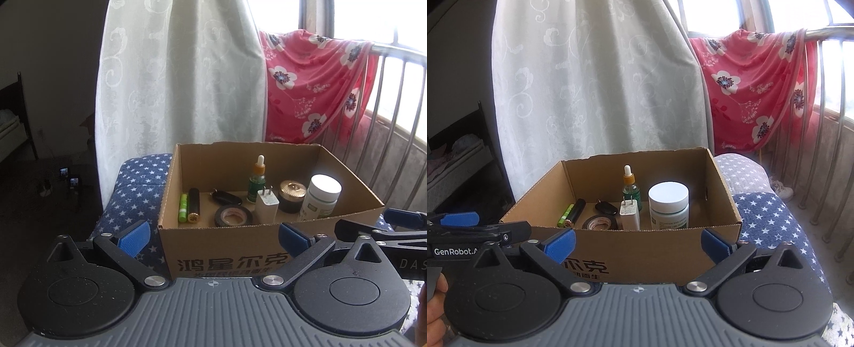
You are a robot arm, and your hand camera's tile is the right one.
By my estimate, the white-lidded jar @ 668,205 is 232 mm from the camera.
Along the camera's viewing axis, the open cardboard box @ 721,184 is 251 mm out.
In the depth comparison of the tape roll @ 601,222 and the surface at 594,19, the closer one is the tape roll @ 601,222.
The cushion @ 765,213 has a depth from the camera of 318 mm.
From where the picture was taken, the green dropper bottle @ 630,184 is about 367 mm away.
The z-distance from the camera to the surface at 521,137 is 477 mm.
Out of the surface at 474,237 and the white charger plug @ 630,212, the one further from the camera is the white charger plug @ 630,212.
